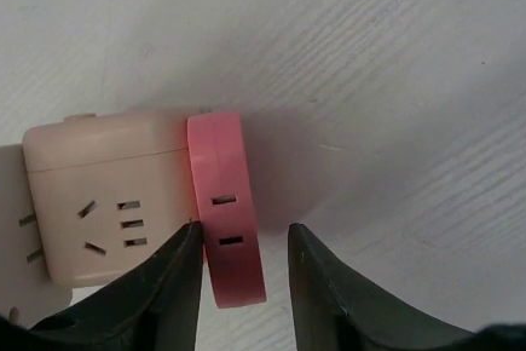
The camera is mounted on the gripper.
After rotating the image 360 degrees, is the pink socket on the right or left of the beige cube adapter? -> right
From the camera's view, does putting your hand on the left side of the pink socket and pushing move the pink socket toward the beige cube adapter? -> no
